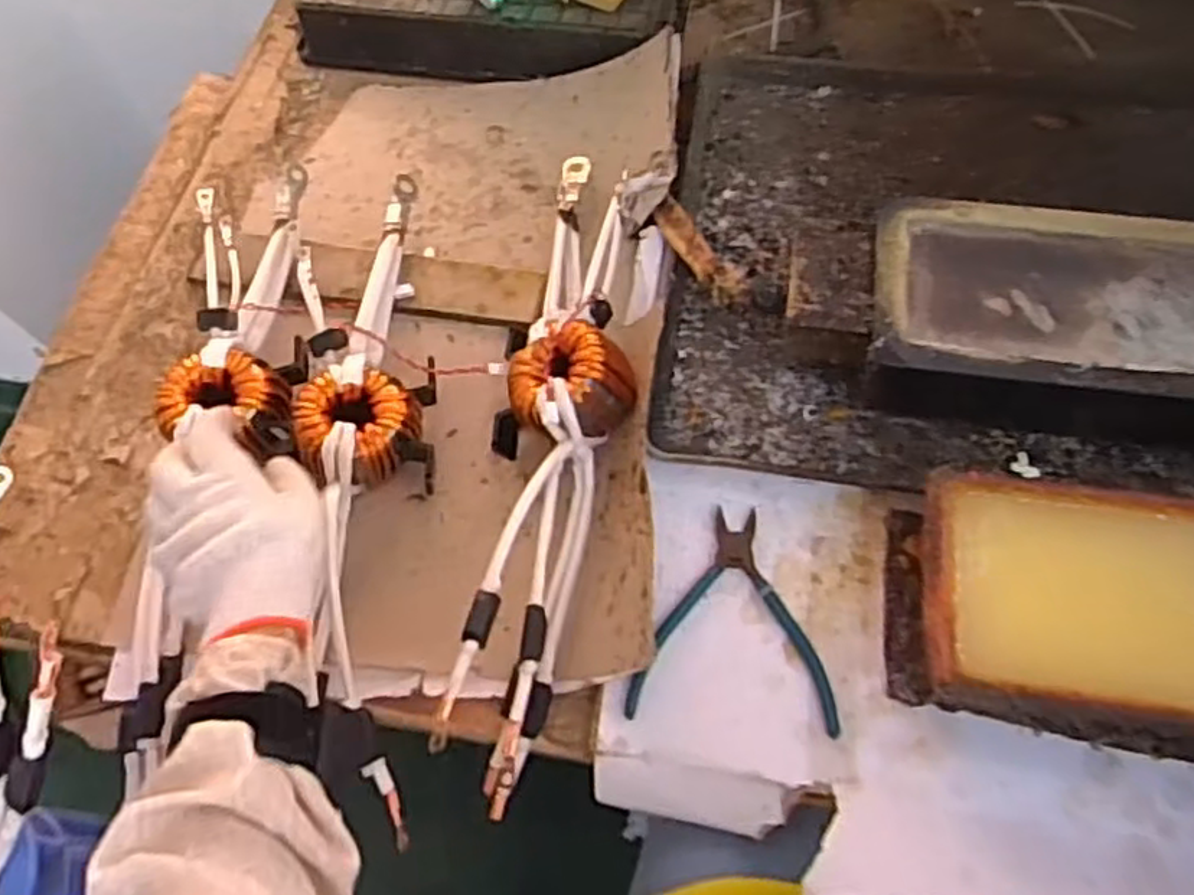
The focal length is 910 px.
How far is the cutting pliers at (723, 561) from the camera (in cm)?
57.8
